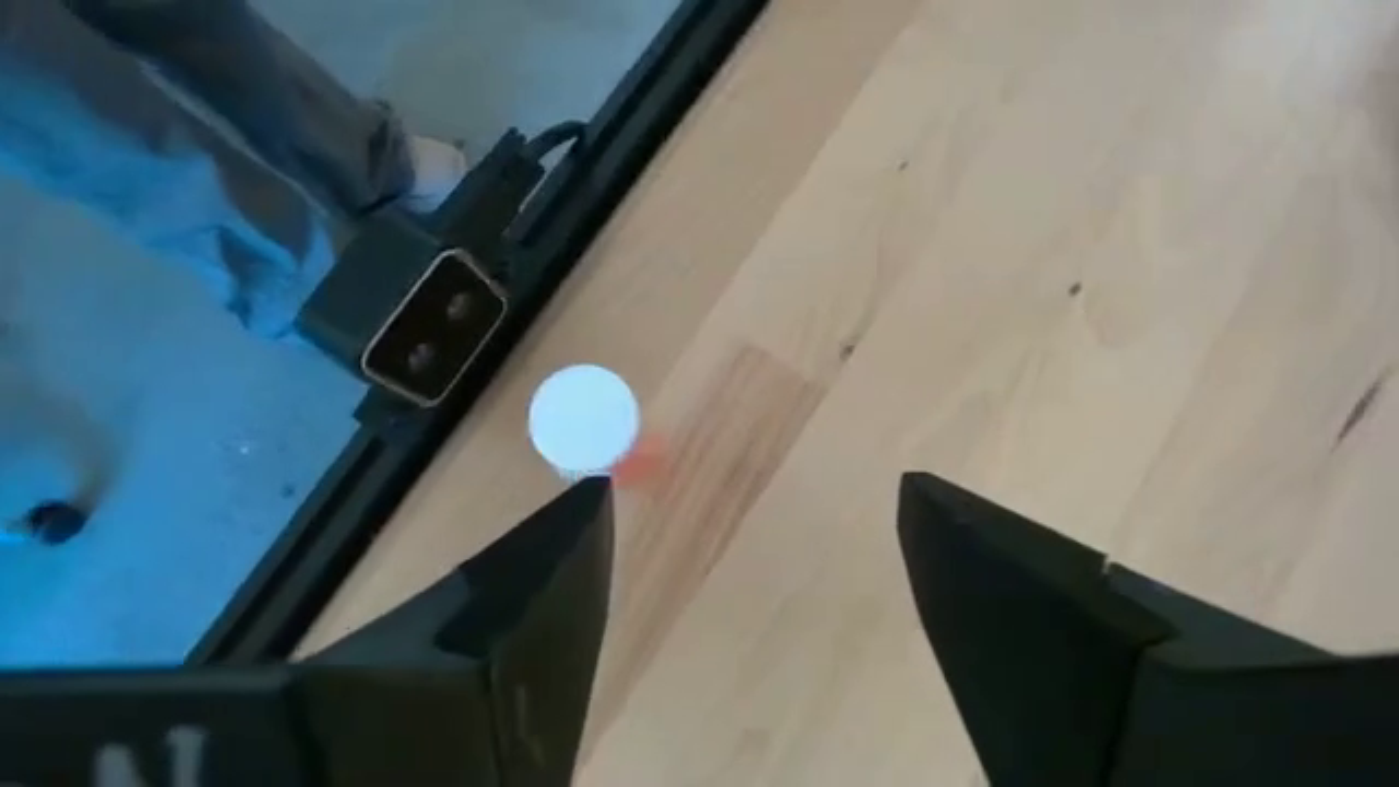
Q: Jaw opening for the white cap? (Unit: m) Leave out the unit.
A: 0.026
